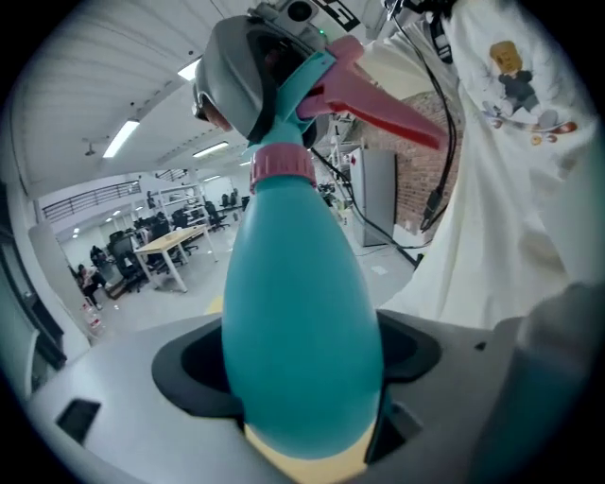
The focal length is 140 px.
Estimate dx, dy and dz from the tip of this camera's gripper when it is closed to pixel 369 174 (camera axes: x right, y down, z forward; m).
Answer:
(0.945, -1.010, 1.687)

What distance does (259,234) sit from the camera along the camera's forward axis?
7.5 cm

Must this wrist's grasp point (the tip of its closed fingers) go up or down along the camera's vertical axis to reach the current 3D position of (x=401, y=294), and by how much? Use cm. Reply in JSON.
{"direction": "down", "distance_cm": 8.2}

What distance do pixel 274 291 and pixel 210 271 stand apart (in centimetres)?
271.7

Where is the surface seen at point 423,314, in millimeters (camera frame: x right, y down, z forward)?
(232, 138, 207)

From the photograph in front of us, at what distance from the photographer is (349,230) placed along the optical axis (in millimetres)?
3092

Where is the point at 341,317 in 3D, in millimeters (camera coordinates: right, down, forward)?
(19, 35, 60)

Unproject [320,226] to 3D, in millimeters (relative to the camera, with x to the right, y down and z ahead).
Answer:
(10, -9, 77)

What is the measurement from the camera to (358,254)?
83.54 inches

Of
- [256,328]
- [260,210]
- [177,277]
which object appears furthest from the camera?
[177,277]

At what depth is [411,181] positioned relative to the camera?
1509 millimetres

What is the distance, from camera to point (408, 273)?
5.022 ft

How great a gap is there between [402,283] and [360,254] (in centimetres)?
78.6

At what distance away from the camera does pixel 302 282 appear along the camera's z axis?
6.4 centimetres

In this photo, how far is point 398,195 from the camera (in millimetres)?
1876

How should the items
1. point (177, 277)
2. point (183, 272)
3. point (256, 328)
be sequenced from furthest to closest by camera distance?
point (183, 272) > point (177, 277) > point (256, 328)

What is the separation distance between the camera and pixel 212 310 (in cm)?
50.3

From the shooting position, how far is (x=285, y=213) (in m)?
0.077

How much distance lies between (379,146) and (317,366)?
2992mm

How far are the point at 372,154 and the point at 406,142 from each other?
49.4 centimetres

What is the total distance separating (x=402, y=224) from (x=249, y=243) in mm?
2414

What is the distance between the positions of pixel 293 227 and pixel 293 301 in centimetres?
3.6

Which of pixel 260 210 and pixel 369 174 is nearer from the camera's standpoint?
pixel 260 210

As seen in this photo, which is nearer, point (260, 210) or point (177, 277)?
point (260, 210)

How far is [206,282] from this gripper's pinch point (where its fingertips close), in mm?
2439

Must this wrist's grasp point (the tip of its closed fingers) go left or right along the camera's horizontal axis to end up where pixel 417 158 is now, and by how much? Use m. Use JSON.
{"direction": "right", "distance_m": 1.390}
